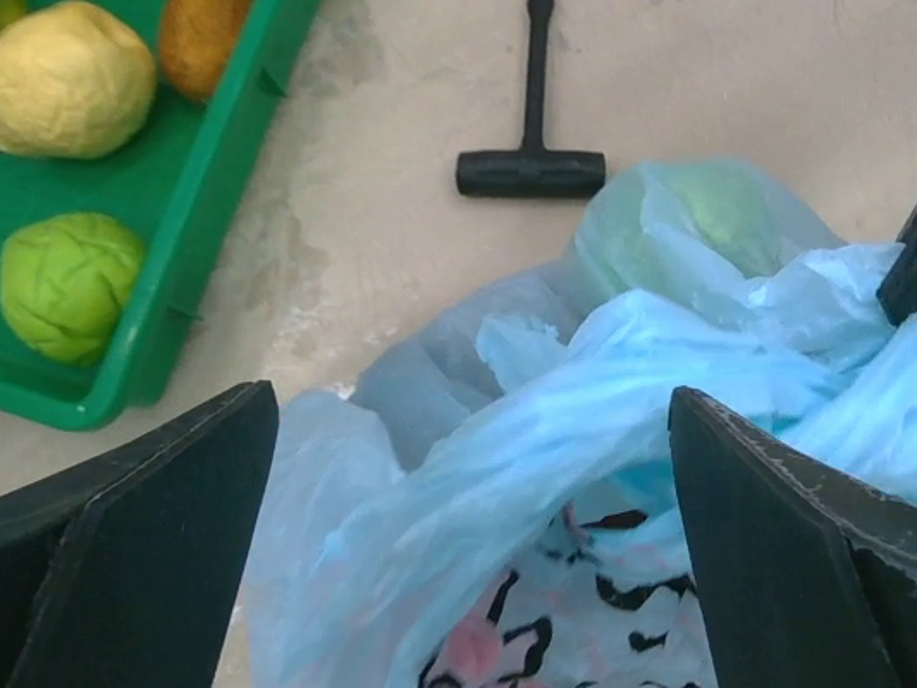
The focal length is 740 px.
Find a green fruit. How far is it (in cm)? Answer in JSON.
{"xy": [74, 257], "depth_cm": 31.4}
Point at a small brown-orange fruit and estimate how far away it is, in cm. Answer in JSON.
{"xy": [205, 9], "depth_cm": 36.5}
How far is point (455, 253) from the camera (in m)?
0.372
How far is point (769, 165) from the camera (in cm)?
37.2
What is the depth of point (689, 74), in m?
0.388
